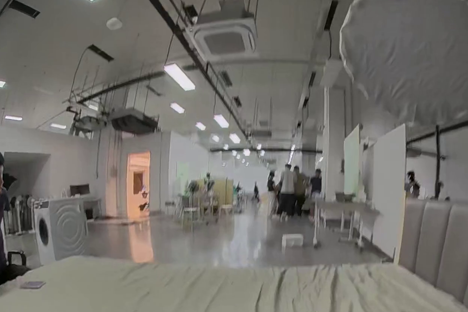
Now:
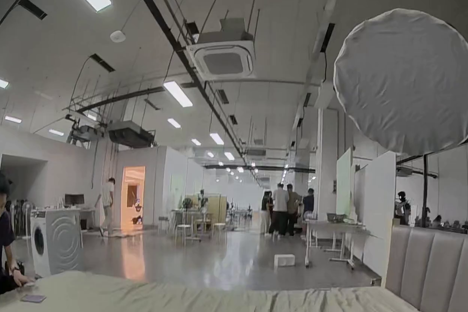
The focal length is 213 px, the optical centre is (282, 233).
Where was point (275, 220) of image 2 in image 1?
[283, 202]
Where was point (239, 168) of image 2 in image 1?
[245, 151]
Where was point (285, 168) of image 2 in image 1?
[292, 150]
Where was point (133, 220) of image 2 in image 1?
[140, 207]
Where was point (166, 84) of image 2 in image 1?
[167, 67]
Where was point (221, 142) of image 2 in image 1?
[226, 125]
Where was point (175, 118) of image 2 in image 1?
[178, 102]
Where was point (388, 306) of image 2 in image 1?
[403, 283]
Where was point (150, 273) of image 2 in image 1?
[158, 257]
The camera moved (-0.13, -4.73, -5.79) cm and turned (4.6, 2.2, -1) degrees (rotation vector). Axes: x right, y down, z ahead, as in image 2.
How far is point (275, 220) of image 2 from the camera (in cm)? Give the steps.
Match in image 1: (283, 202)
Lens distortion: small
With the camera's turn undone = (283, 202) rotated by (-4.6, -2.2, 1) degrees = (275, 219)
Disparity in y = 219 - 220 = -1 px, too small to triangulate
Depth ≈ 661.1 cm
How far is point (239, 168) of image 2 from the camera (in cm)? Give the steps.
Match in image 1: (245, 151)
Lens distortion: too large to triangulate
Depth ≈ 747.3 cm
